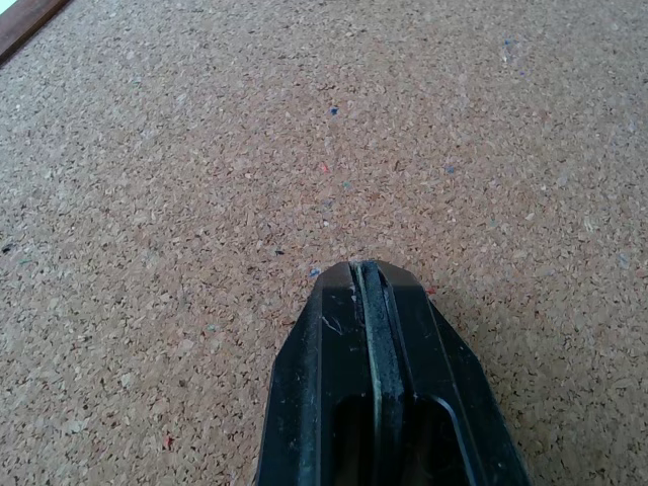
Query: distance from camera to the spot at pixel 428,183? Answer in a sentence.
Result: The spot at pixel 428,183 is at a depth of 12.3 centimeters.
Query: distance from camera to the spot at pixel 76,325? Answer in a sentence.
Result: The spot at pixel 76,325 is at a depth of 10.3 centimeters.
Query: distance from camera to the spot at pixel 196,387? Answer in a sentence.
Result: The spot at pixel 196,387 is at a depth of 9.5 centimeters.
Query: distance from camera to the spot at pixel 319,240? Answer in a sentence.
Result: The spot at pixel 319,240 is at a depth of 11.4 centimeters.
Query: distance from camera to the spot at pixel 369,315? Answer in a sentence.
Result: The spot at pixel 369,315 is at a depth of 7.2 centimeters.
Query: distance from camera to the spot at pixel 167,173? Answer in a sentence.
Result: The spot at pixel 167,173 is at a depth of 12.6 centimeters.
